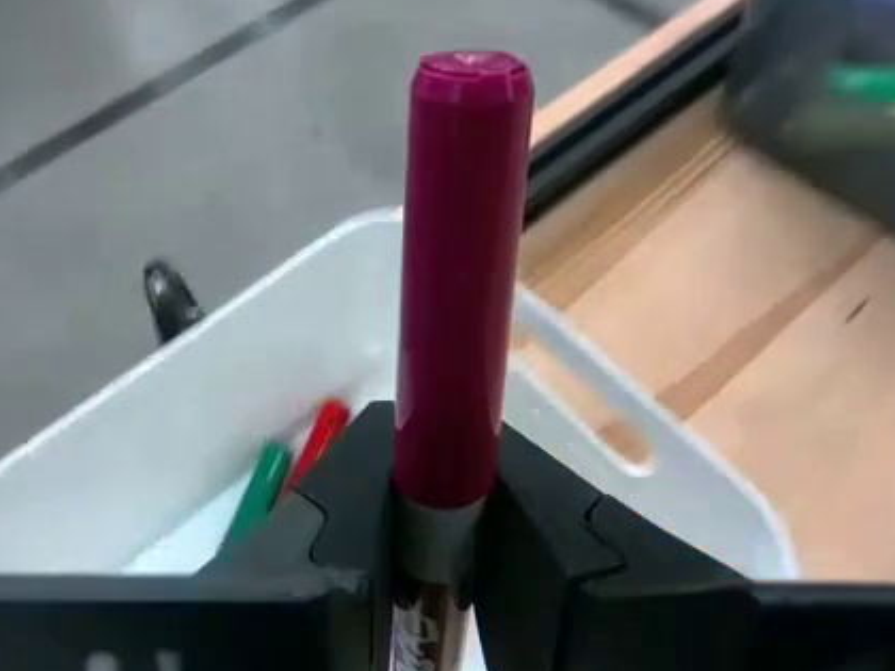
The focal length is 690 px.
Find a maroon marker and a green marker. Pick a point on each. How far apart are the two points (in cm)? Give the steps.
Maroon marker: pixel (469, 84), depth ≈ 5.8 cm
Green marker: pixel (275, 456), depth ≈ 23.2 cm
Difference in the image plane ≈ 7.7 cm
Depth difference = 23.2 - 5.8 = 17.4 cm
Straight-line distance = √(difference in the image plane² + depth difference²) = √(7.7² + 17.4²) = 19.0 cm
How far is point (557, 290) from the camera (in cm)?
27.0
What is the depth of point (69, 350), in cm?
131.4
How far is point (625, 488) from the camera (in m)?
0.186
